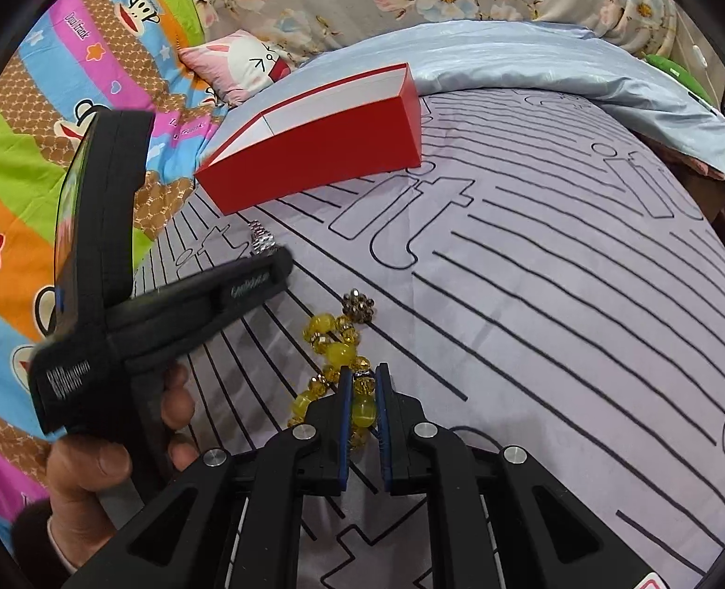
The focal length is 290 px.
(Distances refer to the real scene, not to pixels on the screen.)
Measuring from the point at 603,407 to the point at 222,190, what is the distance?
0.351 meters

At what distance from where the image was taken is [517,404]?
0.102 m

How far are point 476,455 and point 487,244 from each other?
0.398 ft

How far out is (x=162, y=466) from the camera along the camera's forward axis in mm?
88

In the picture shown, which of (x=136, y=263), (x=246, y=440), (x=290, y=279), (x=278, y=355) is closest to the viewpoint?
(x=246, y=440)

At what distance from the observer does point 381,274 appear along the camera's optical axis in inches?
6.66

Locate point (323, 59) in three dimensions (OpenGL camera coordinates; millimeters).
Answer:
(-142, 844, -778)

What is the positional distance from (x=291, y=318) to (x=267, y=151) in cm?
15.6

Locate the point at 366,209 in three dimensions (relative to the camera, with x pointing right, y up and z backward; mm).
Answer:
(3, 63, -210)

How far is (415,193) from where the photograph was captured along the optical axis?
0.664 ft

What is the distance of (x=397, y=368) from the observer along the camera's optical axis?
0.133 m

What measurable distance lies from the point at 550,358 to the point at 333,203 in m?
0.192

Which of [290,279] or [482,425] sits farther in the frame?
[290,279]

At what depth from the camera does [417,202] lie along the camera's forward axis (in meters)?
0.196

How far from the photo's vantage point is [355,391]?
11.4 cm

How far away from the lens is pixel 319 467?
0.065 m

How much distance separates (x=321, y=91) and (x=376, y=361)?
367 millimetres

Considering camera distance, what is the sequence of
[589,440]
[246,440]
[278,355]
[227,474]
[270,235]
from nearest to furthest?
[227,474]
[589,440]
[246,440]
[278,355]
[270,235]

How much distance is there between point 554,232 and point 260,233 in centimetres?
22.4

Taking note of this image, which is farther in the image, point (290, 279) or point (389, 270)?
point (290, 279)

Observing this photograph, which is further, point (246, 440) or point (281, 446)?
point (246, 440)

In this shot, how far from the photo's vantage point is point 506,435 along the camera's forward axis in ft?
0.316

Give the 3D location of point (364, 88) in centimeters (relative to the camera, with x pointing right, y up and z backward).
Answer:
(0.3, 27.1, -31.2)
